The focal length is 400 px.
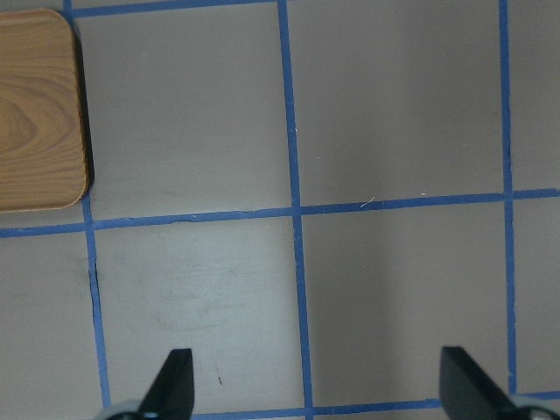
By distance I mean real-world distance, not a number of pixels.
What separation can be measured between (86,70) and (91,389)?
1.232ft

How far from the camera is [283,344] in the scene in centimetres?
47.7

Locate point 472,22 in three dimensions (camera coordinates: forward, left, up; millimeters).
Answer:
(447, -209, 207)

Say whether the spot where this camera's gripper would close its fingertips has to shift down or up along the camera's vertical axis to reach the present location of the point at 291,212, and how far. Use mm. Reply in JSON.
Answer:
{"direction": "up", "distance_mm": 55}

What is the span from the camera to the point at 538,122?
0.454 m

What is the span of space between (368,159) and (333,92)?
8.6cm

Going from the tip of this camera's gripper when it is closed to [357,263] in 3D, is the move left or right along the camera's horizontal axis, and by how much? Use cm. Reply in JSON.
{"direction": "right", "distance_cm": 7.3}

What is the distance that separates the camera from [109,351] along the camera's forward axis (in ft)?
1.577

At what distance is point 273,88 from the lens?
0.456 m

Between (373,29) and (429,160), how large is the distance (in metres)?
0.159

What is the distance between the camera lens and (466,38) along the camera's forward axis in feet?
1.472

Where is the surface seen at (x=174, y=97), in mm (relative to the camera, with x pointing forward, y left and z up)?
(459, 124, 127)

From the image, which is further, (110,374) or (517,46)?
(110,374)

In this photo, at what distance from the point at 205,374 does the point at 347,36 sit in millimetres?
425

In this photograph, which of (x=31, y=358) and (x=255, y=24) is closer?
(x=255, y=24)

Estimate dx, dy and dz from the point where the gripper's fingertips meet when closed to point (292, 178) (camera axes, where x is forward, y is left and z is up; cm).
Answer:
(30.3, 0.2, 9.4)

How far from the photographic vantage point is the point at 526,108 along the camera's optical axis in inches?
17.83

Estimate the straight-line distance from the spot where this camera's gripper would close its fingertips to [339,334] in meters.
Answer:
0.331

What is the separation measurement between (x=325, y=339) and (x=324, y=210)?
0.153 m

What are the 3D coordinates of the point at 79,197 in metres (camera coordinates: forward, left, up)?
(0.456, 0.231, 0.013)

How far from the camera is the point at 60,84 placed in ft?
1.498

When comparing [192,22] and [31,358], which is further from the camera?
[31,358]

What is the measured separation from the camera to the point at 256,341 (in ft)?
1.566

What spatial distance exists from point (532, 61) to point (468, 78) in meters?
0.073

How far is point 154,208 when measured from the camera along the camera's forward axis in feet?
1.535
